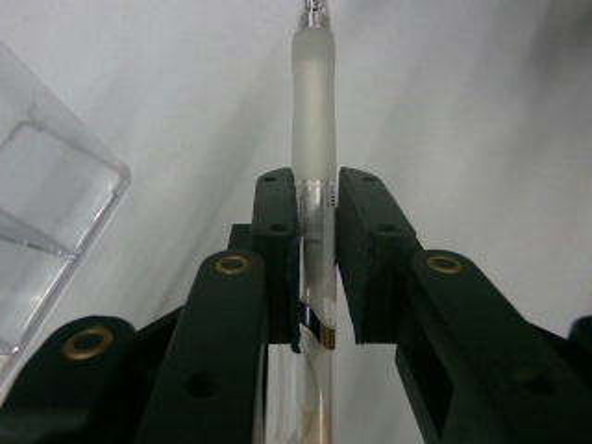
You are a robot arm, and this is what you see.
| sensor-to-point (128, 54) distance (centimetres) | 18.5 |
| nearer the camera, point (209, 172) or point (308, 304) | point (308, 304) |
| range to point (4, 222) (centimetres) | 16.5 |
| point (98, 61) depth estimate (centimetres) | 18.4 |
| direct distance point (308, 304)–point (4, 222) (centimetres) | 14.6 |
| line length point (235, 193) to point (98, 61) (centimetres) | 9.2 |
| camera-to-point (235, 193) distance (centimetres) | 17.1 |
| point (12, 357) depth (from camera) (centimetres) | 15.3 |
